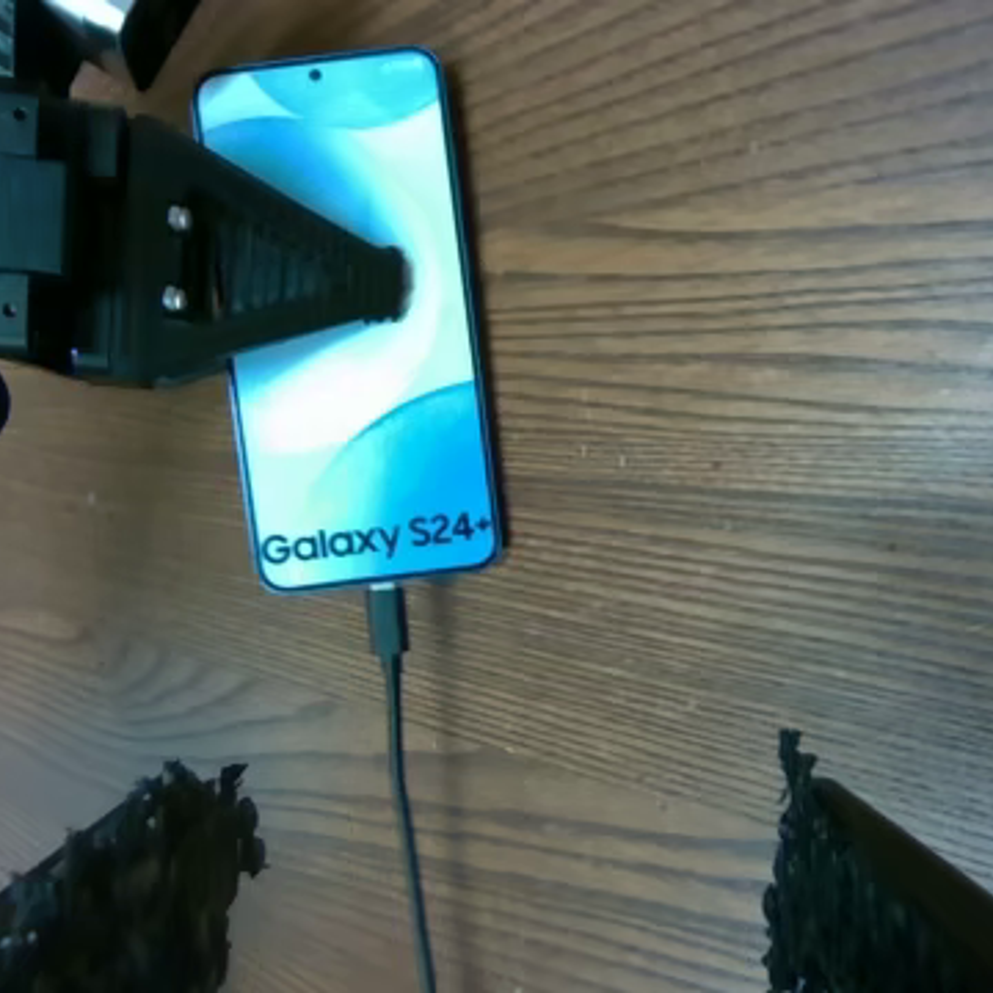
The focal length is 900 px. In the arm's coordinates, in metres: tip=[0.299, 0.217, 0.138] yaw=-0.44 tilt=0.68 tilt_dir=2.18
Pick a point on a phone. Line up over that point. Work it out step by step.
Phone: at (362, 395)
Where the gripper would land: (875, 584)
Error right in the picture ≈ -0.143 m
Error up in the picture ≈ 0.044 m
Picture right, in the arm's axes = (cos(yaw), sin(yaw)) = (cos(-0.44), sin(-0.44)) = (0.905, -0.426)
Picture up, in the arm's axes = (-sin(yaw), cos(yaw)) = (0.426, 0.905)
Move = error right × picture right + error up × picture up = -0.143 × (0.905, -0.426) + 0.044 × (0.426, 0.905) = (-0.111, 0.101) m
Target = tip + move = (0.299, 0.217) + (-0.111, 0.101) = (0.188, 0.318) m
Length of the move = √((-0.111)² + 0.101²) = 0.150 m
Lined up already (within 0.02 m)? 0.150 ≥ 0.02, so no
